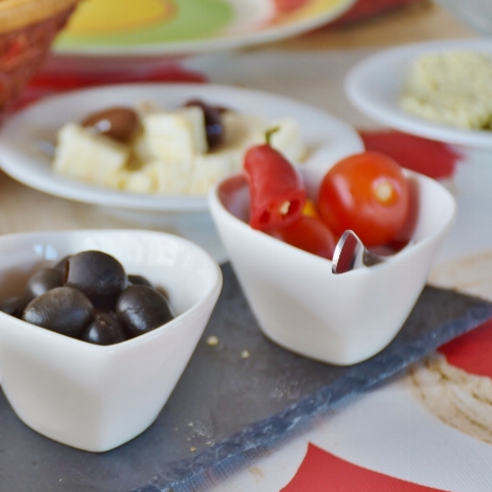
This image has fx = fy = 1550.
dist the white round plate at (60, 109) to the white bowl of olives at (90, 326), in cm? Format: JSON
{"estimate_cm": 25}
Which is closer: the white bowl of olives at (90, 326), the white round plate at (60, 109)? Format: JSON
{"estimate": "white bowl of olives"}
